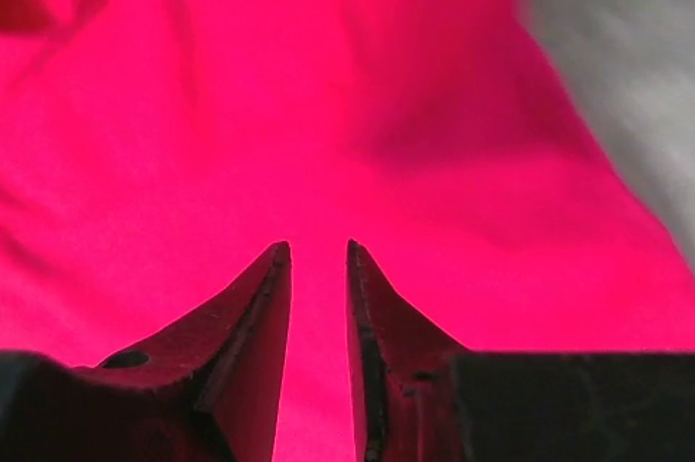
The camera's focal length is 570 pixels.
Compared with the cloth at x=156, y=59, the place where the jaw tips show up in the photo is lower.
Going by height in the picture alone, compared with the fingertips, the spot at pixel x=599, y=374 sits lower.
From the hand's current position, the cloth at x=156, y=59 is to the left.
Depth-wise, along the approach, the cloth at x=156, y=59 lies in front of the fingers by 0.04 m.
